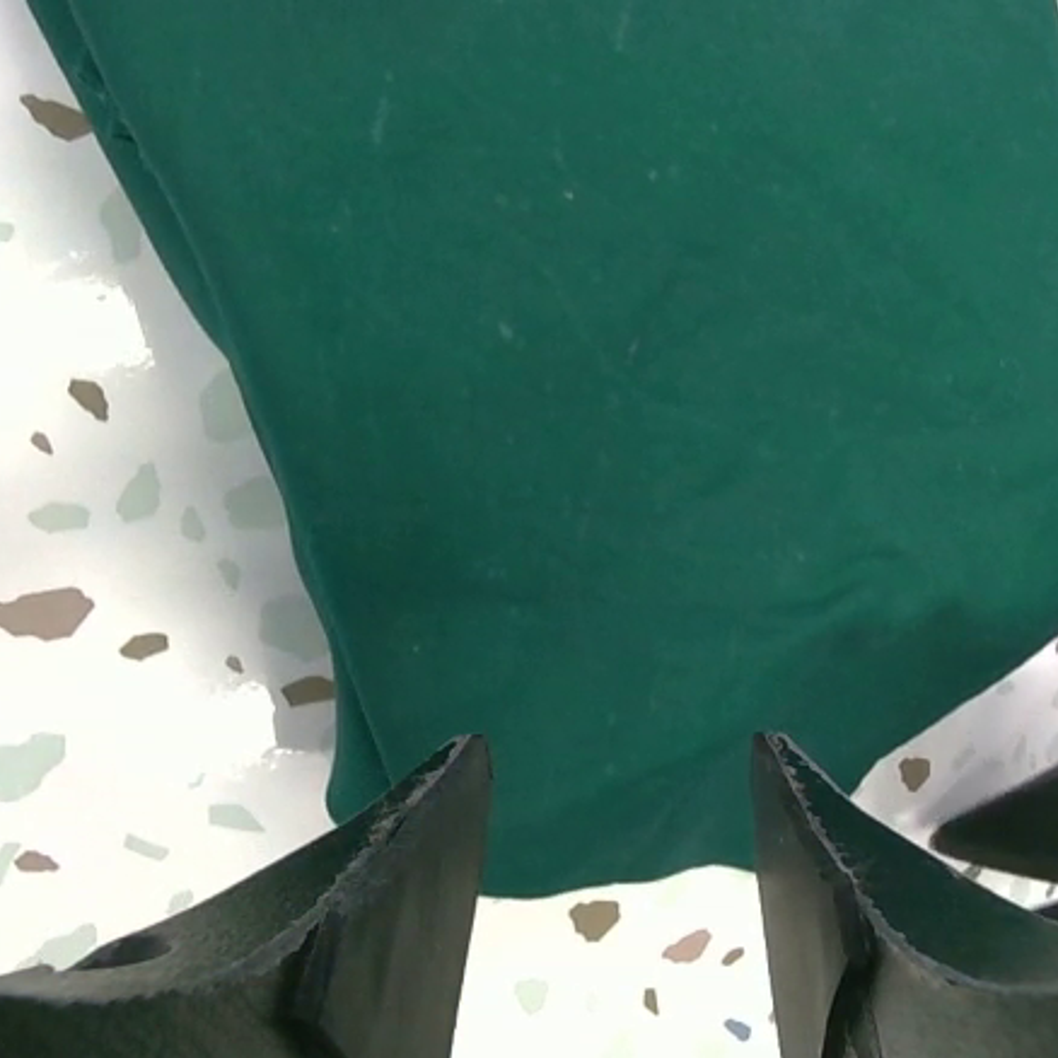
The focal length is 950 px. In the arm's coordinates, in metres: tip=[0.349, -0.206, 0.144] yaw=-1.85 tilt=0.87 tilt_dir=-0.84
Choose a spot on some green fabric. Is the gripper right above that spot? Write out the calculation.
Green fabric: pixel (665, 344)
Going straight down, the gripper lands at: (449, 654)
Error right in the picture ≈ 0.056 m
Error up in the picture ≈ 0.072 m
Picture right, in the arm's axes = (cos(yaw), sin(yaw)) = (cos(-1.85), sin(-1.85)) = (-0.276, -0.961)
Picture up, in the arm's axes = (-sin(yaw), cos(yaw)) = (0.961, -0.276)
Move = error right · picture right + error up · picture up = 0.056 · (-0.276, -0.961) + 0.072 · (0.961, -0.276) = (0.054, -0.074) m
New position = tip + move = (0.349, -0.206) + (0.054, -0.074) = (0.403, -0.280) m
Length of the move = √(0.054² + (-0.074)²) = 0.092 m
Lined up (within 0.02 m)? 0.092 ≥ 0.02, so no
